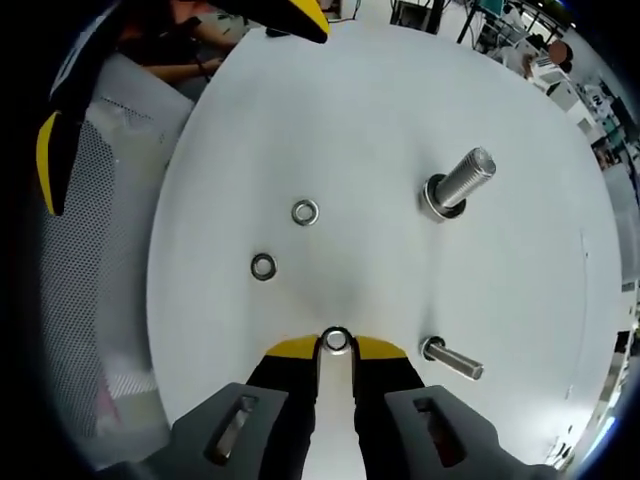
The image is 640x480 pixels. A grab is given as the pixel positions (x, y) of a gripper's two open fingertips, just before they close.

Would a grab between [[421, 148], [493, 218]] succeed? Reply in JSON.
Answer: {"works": true}

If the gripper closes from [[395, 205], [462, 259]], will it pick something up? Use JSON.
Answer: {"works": false, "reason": "misses"}

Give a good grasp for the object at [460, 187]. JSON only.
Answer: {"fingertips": [[437, 161], [477, 211]]}

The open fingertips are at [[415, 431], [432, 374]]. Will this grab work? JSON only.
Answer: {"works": false, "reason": "finger_hits_object"}

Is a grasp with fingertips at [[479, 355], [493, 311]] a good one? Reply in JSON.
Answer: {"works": false, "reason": "misses"}

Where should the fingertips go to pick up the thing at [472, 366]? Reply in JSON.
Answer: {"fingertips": [[436, 380], [463, 335]]}

